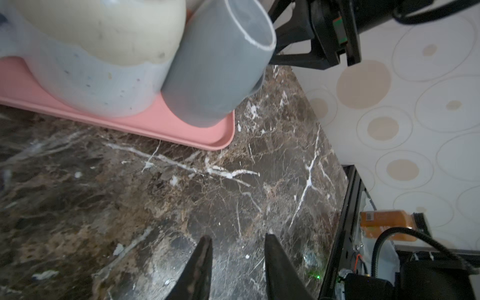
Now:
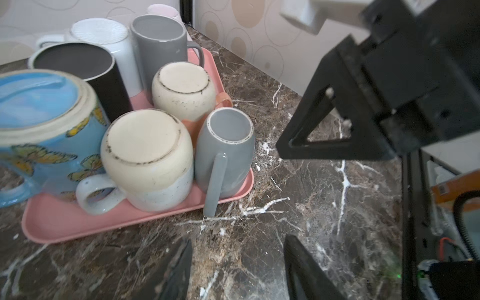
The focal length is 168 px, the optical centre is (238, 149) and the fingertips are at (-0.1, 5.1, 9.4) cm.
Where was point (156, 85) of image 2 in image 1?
out of view
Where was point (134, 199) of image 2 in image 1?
[44, 57]
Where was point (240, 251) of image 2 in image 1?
[190, 212]
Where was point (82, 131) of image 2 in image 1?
out of view
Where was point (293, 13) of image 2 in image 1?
out of view
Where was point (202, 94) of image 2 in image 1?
out of view
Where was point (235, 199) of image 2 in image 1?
[203, 148]
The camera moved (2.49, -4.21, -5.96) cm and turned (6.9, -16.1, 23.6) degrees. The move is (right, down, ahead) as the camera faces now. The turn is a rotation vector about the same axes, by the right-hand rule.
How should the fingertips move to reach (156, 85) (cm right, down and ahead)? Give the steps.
Match in image 1: out of view, so can't triangulate
Depth ≈ 21.2 cm
Right of the camera ≈ -10.3 cm
Down from the camera ≈ -7.6 cm
From the fingertips = (right, down, depth) − fingertips = (-10.3, -7.6, 21.2) − (-0.1, 5.1, 9.4) = (-10.2, -12.7, 11.8) cm
Between the fingers? no
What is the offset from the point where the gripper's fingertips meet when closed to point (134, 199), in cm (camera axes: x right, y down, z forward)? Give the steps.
Match in image 1: (44, 57)
Lens distortion: small, but non-square pixels can throw off triangulation
Depth ≈ 17.7 cm
Right of the camera ≈ -10.9 cm
Down from the camera ≈ 4.9 cm
From the fingertips = (right, down, depth) − fingertips = (-10.9, 4.9, 17.7) − (-0.1, 5.1, 9.4) = (-10.8, -0.2, 8.3) cm
Between the fingers? no
